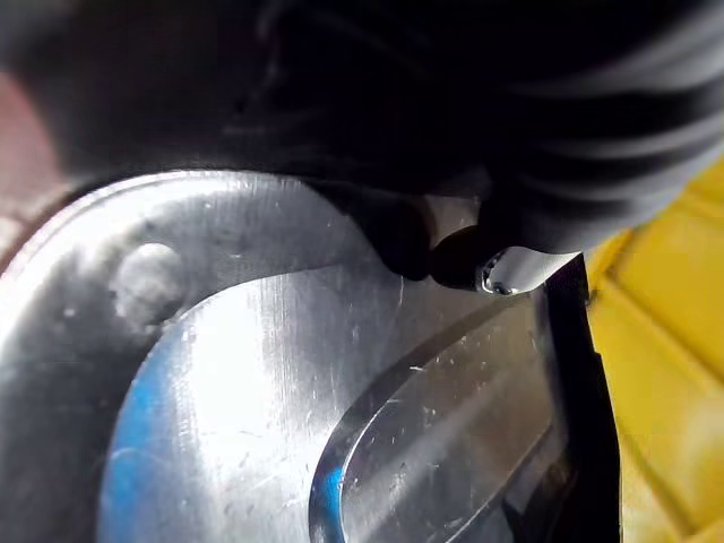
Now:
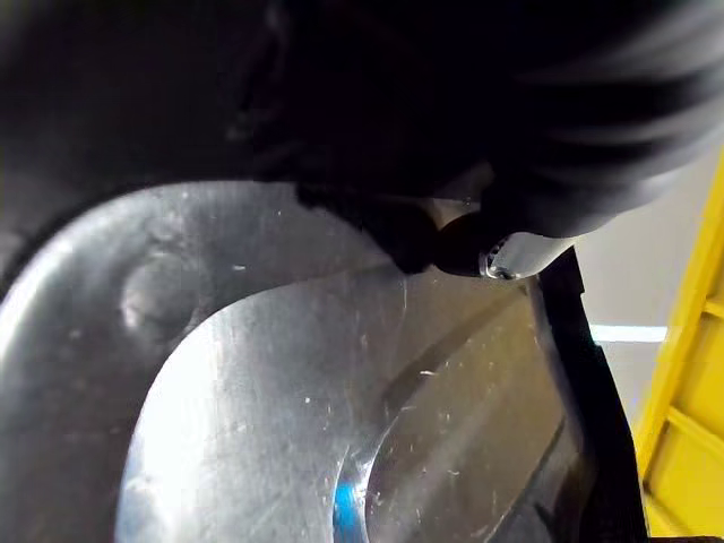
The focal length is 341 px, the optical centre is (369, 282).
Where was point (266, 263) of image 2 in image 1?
moved
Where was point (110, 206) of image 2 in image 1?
moved
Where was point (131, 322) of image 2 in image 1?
moved
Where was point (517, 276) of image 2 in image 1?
on the gripper
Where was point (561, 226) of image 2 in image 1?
on the gripper
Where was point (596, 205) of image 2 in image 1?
on the gripper
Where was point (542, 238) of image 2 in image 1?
on the gripper
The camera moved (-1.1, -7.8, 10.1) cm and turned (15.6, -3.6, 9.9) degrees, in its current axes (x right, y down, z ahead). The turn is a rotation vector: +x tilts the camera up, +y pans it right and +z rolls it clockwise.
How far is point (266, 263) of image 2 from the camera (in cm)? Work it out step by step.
Same point in image 1: it moved, so can't triangulate
Depth by eye ≈ 9.1 cm
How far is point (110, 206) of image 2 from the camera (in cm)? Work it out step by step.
Same point in image 1: it moved, so can't triangulate
Depth by eye ≈ 7.7 cm
